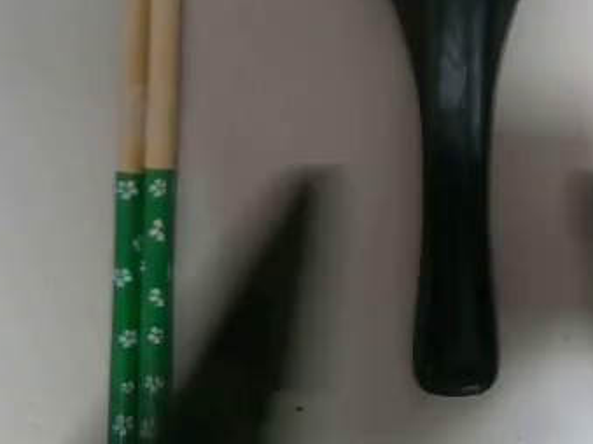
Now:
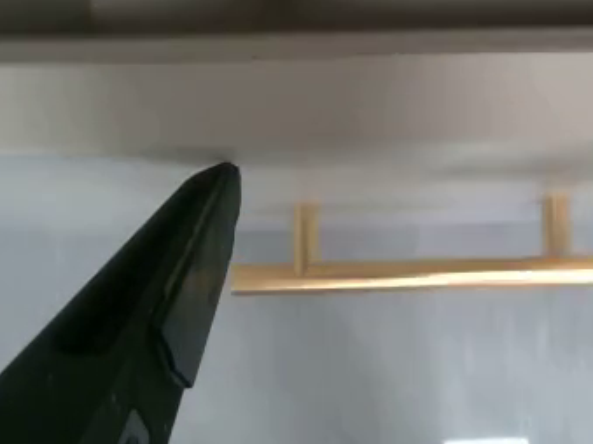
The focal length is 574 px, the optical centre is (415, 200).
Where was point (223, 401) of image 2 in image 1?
out of view
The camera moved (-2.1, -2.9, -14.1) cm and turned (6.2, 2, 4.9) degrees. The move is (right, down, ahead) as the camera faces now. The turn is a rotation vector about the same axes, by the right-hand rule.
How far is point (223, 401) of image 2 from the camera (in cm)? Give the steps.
Same point in image 1: out of view, so can't triangulate
Depth ≈ 29.0 cm
